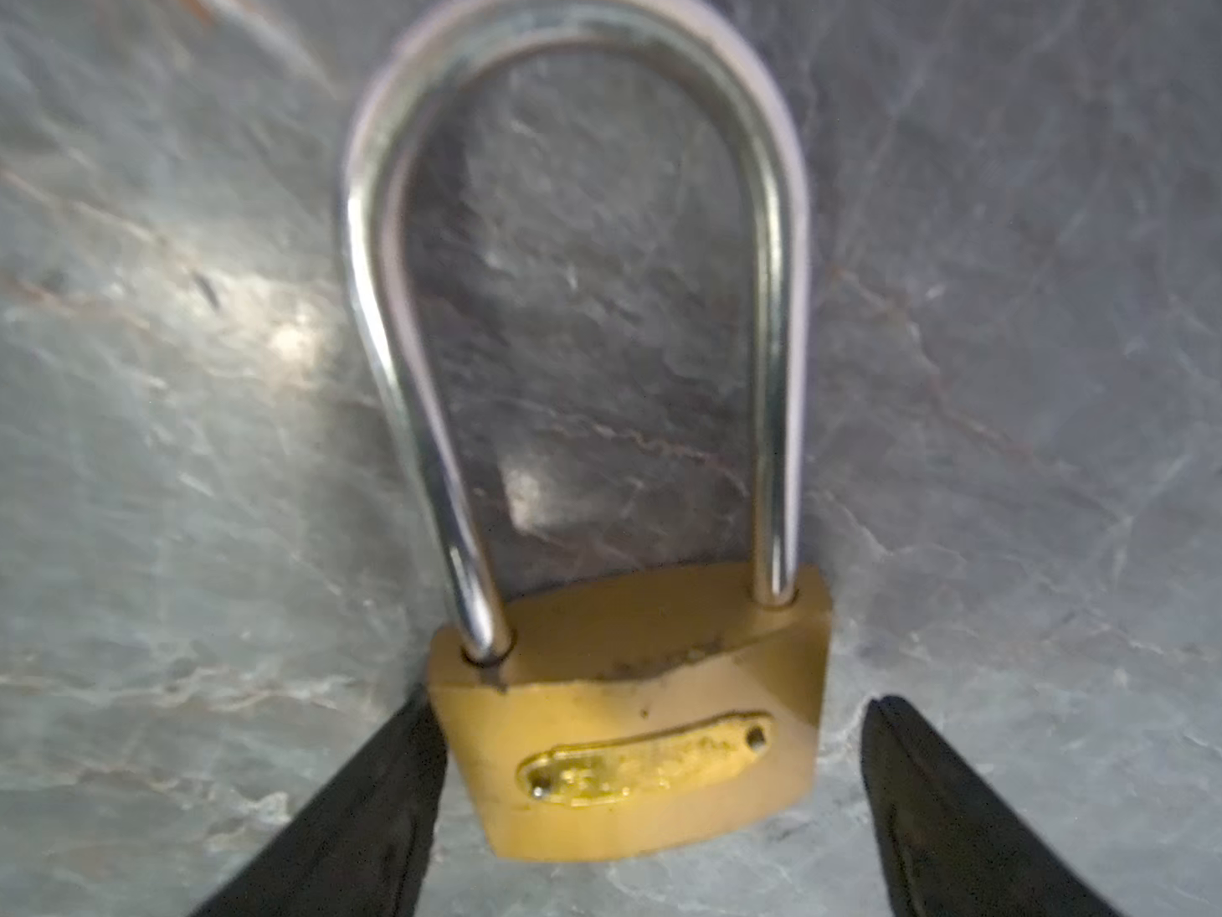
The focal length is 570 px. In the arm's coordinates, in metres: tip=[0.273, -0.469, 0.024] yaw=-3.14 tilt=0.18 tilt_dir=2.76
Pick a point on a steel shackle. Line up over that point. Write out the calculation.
Steel shackle: pixel (771, 310)
Spot straight below the gripper: (636, 740)
Offset right in the image ~ 0.018 m
Offset up in the image ~ 0.067 m
Image right, in the arm's axes = (cos(yaw), sin(yaw)) = (cos(-3.14), sin(-3.14)) = (-1.000, -0.002)
Image up, in the arm's axes = (-sin(yaw), cos(yaw)) = (0.002, -1.000)
Move = offset right * image right + offset up * image up = 0.018 * (-1.000, -0.002) + 0.067 * (0.002, -1.000) = (-0.018, -0.067) m
Target = tip + move = (0.273, -0.469) + (-0.018, -0.067) = (0.255, -0.536) m
Length of the move = sqrt((-0.018)**2 + (-0.067)**2) = 0.069 m
Lined up before moving (within 0.02 m)? 0.069 >= 0.02, so no
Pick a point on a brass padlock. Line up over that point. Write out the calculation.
Brass padlock: pixel (637, 703)
Spot straight below the gripper: (636, 740)
Offset right in the image ~ -0.001 m
Offset up in the image ~ 0.020 m
Image right, in the arm's axes = (cos(yaw), sin(yaw)) = (cos(-3.14), sin(-3.14)) = (-1.000, -0.002)
Image up, in the arm's axes = (-sin(yaw), cos(yaw)) = (0.002, -1.000)
Move = offset right * image right + offset up * image up = -0.001 * (-1.000, -0.002) + 0.020 * (0.002, -1.000) = (0.001, -0.020) m
Target = tip + move = (0.273, -0.469) + (0.001, -0.020) = (0.274, -0.489) m
Length of the move = sqrt(0.001**2 + (-0.020)**2) = 0.02002 m
Lined up before moving (within 0.02 m)? 0.02002 >= 0.02, so no
